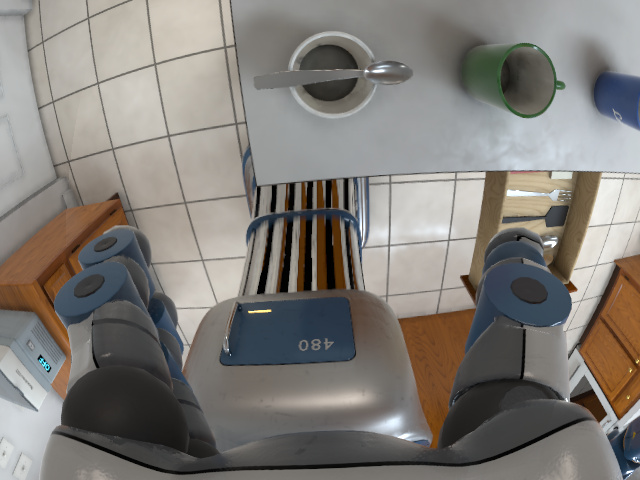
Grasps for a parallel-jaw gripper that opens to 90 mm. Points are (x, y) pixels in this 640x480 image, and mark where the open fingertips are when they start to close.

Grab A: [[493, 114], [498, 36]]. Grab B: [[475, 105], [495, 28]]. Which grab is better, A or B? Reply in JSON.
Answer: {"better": "A", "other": "slips"}

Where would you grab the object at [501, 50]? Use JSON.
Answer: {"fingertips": [[510, 116], [515, 38]]}

